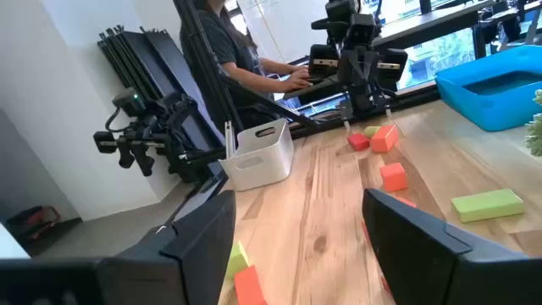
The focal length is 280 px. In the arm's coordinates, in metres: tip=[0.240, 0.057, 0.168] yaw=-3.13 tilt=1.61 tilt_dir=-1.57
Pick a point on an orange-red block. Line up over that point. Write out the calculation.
Orange-red block: pixel (247, 284)
Where the gripper would land: below the picture
Error right in the picture ≈ -0.107 m
Error up in the picture ≈ 0.156 m
Picture right, in the arm's axes = (cos(yaw), sin(yaw)) = (cos(-3.13), sin(-3.13)) = (-1.000, -0.012)
Picture up, in the arm's axes = (-sin(yaw), cos(yaw)) = (0.012, -1.000)
Move = error right × picture right + error up × picture up = -0.107 × (-1.000, -0.012) + 0.156 × (0.012, -1.000) = (0.109, -0.155) m
Goal = tip + move = (0.240, 0.057) + (0.109, -0.155) = (0.349, -0.098) m
Length of the move = √(0.109² + (-0.155)²) = 0.189 m
Lined up already (within 0.02 m)? 0.189 ≥ 0.02, so no
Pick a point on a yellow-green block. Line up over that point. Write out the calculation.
Yellow-green block: pixel (238, 255)
Where the gripper would land: below the picture
Error right in the picture ≈ -0.120 m
Error up in the picture ≈ 0.196 m
Picture right, in the arm's axes = (cos(yaw), sin(yaw)) = (cos(-3.13), sin(-3.13)) = (-1.000, -0.012)
Picture up, in the arm's axes = (-sin(yaw), cos(yaw)) = (0.012, -1.000)
Move = error right × picture right + error up × picture up = -0.120 × (-1.000, -0.012) + 0.196 × (0.012, -1.000) = (0.122, -0.195) m
Goal = tip + move = (0.240, 0.057) + (0.122, -0.195) = (0.362, -0.138) m
Length of the move = √(0.122² + (-0.195)²) = 0.230 m
Lined up already (within 0.02 m)? 0.230 ≥ 0.02, so no
